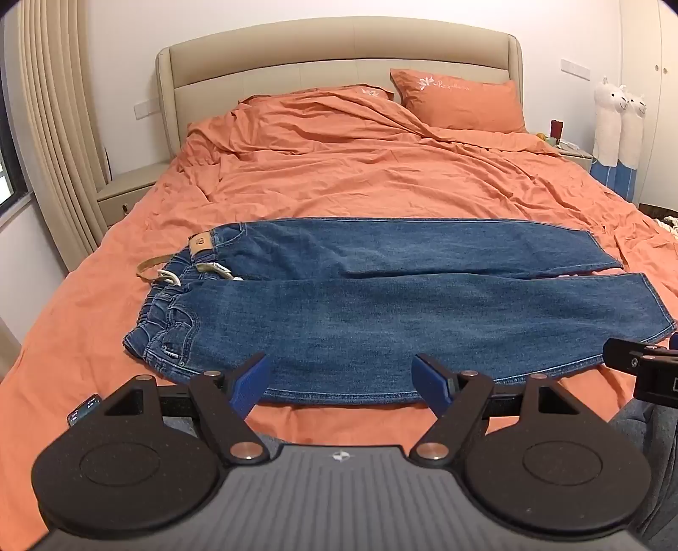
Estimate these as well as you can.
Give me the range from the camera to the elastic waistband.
16.0 in

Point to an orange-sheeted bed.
(339, 178)

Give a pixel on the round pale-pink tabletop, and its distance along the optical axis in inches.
I don't see a round pale-pink tabletop.

